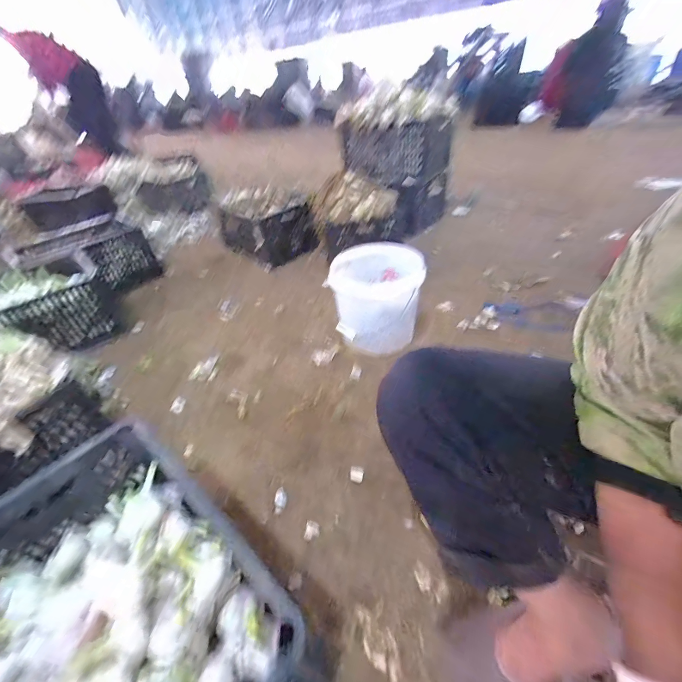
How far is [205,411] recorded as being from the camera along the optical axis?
83.8 centimetres

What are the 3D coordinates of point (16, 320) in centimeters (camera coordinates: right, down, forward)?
(-94.1, -5.8, 94.3)

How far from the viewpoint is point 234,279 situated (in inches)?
63.86

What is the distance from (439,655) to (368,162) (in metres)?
1.745

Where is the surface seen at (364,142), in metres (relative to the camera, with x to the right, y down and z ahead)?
(0.108, -0.923, 1.511)

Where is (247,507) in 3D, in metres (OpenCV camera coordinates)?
(-0.181, 0.322, 0.630)

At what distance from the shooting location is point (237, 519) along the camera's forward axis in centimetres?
61.0

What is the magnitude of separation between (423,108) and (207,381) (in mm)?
1358

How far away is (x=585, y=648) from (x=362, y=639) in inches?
11.21

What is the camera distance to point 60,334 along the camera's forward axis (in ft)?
3.380

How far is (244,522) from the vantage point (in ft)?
1.995

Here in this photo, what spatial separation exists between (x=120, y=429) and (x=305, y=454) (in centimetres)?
34.8

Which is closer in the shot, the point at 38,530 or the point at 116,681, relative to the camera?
the point at 116,681

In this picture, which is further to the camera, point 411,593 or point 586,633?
point 411,593

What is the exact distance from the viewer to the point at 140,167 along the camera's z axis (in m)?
2.297

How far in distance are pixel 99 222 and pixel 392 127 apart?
137.1cm

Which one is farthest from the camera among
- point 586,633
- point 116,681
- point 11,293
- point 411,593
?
point 11,293

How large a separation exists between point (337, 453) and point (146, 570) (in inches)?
14.57

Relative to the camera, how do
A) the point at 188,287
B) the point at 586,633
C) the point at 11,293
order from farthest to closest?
1. the point at 188,287
2. the point at 11,293
3. the point at 586,633

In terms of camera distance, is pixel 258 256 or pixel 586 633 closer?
pixel 586 633

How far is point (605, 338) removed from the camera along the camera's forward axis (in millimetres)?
241

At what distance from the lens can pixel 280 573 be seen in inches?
21.16

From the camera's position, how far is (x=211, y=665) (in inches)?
15.88
